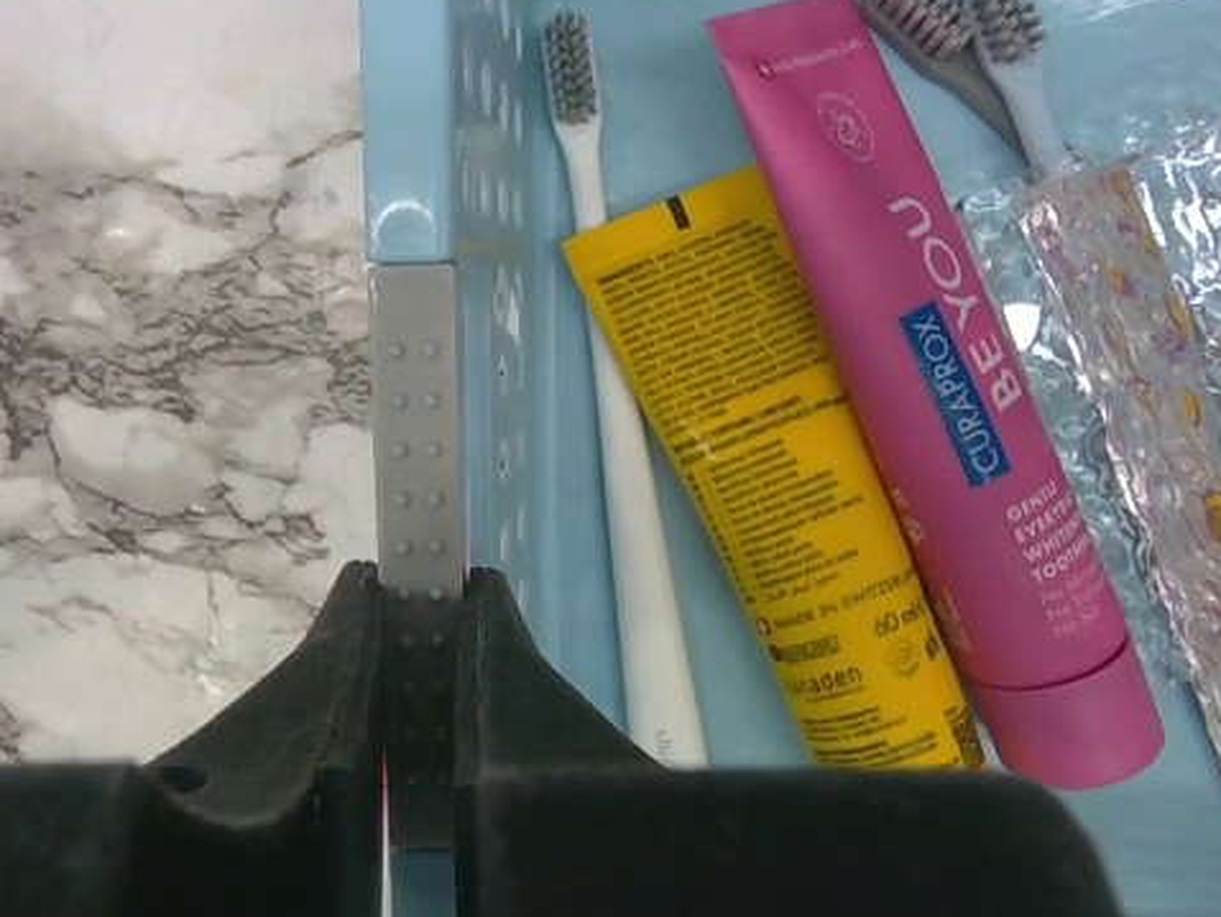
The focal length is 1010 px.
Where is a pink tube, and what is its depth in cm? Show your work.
Location: (1028, 609)
Edges: (779, 5), (1099, 782)
Apparent size = sqrt((1099 - 779)^2 + (782 - 5)^2) = 840 px
Physical size ≈ 14.8 cm
Depth = focal length * physical size / apparent size = 1010 * 14.8 / 840 = 17.8 cm
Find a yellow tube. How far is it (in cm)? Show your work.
Location: (693, 289)
Edges: (707, 527), (869, 465)
Apparent size = sqrt((869 - 707)^2 + (527 - 465)^2) = 173 px
Physical size ≈ 3.1 cm
Depth = focal length * physical size / apparent size = 1010 * 3.1 / 173 = 18.1 cm
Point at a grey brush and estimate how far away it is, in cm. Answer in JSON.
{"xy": [915, 8], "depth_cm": 17.6}
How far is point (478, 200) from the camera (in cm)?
13.7
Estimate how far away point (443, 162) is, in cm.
11.8
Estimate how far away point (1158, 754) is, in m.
0.178
